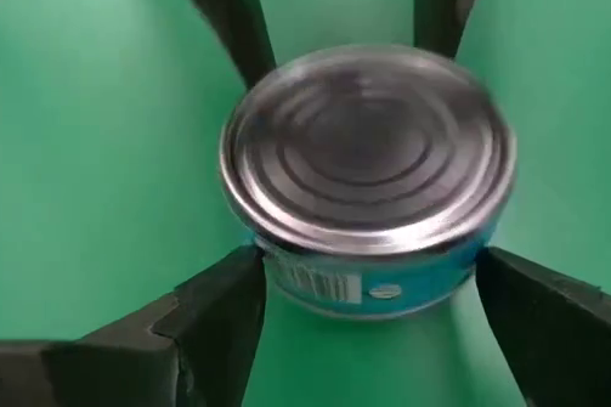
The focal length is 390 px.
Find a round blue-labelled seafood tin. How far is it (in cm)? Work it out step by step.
Location: (369, 143)
Edges: (310, 54), (441, 299)
Span in pixels = sqrt((441 - 310)**2 + (299 - 54)**2) = 278 px
Real span ~ 7.8 cm
Distance = focal length * real span / span in pixels = 390 * 7.8 / 278 = 10.9 cm
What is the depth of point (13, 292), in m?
0.14
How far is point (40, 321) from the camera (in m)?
0.14
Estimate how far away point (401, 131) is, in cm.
10.1
